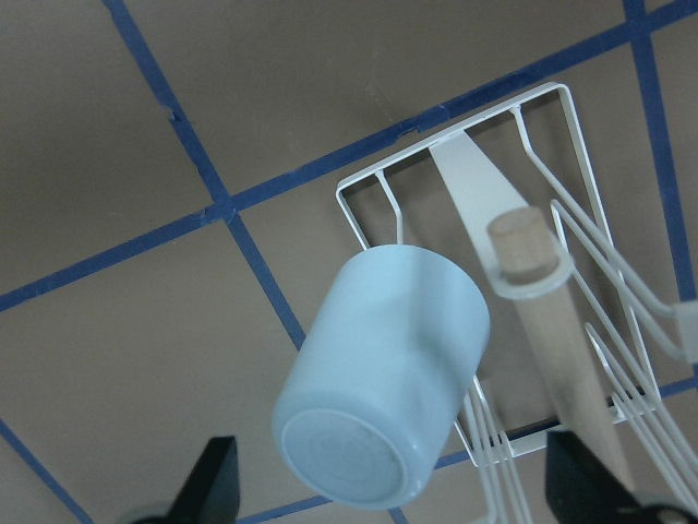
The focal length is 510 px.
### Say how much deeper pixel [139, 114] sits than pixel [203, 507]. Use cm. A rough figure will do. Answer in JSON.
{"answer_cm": 17}

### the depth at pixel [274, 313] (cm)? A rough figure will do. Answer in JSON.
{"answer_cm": 33}

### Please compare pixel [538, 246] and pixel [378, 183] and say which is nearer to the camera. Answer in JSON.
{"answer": "pixel [538, 246]"}

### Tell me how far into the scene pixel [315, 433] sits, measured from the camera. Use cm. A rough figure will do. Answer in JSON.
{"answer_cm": 16}

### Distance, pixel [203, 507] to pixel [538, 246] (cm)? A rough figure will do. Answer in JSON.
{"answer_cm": 10}

